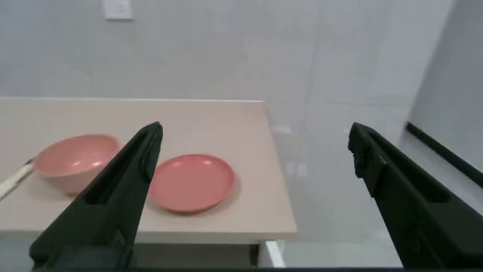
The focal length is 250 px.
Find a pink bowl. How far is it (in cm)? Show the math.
Position in the image: (71, 162)
Opposite edges: (49, 183), (97, 135)
Span in the image = √((97 - 49)² + (183 - 135)²) = 68 px
Real span ≈ 13.3 cm
Depth = focal length · real span / span in the image = 250 · 13.3 / 68 = 48.9 cm
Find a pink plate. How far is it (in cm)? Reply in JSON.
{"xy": [193, 180], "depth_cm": 50.0}
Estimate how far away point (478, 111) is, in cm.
149.4
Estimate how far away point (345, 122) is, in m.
0.955
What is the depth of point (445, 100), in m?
1.692
